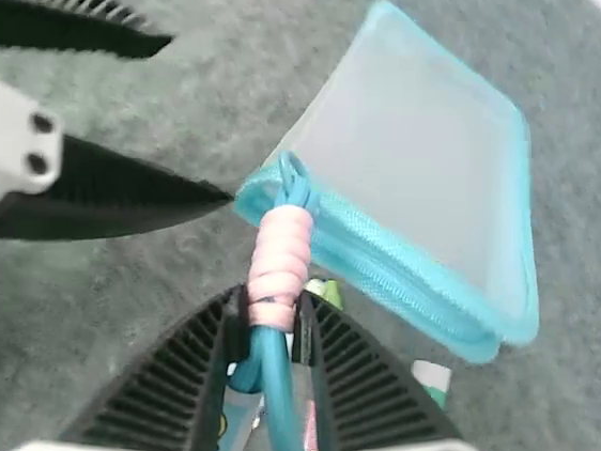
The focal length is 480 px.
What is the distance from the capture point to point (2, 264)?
0.246 metres

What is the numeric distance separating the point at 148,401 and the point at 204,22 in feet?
0.912

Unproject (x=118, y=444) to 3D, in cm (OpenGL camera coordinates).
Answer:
(-2.9, -3.5, -7.8)

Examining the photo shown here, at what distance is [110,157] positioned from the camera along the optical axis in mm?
129

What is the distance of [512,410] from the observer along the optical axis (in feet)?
0.904

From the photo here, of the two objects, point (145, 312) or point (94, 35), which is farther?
point (145, 312)

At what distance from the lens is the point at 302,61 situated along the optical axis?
319 mm

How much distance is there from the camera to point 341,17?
13.24 inches

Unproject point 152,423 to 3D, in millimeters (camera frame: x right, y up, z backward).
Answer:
(-25, -34, -83)

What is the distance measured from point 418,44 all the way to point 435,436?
1.018 ft

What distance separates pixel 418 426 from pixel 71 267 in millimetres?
219

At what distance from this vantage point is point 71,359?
23.9 cm

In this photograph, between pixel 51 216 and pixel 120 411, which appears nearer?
pixel 120 411

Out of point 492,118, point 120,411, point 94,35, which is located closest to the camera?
point 120,411

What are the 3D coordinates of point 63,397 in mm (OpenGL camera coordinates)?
(-114, -83, -234)

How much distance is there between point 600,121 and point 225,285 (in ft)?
0.981

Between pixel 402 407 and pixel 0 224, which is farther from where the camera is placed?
pixel 0 224

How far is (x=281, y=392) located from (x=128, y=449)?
0.046 m

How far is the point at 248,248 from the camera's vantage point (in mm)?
273

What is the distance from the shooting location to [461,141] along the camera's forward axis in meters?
0.316

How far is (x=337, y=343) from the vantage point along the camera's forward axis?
107 mm

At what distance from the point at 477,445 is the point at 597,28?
0.333 metres

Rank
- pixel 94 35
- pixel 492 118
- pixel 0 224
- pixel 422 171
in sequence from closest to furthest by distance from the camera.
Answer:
1. pixel 0 224
2. pixel 94 35
3. pixel 422 171
4. pixel 492 118
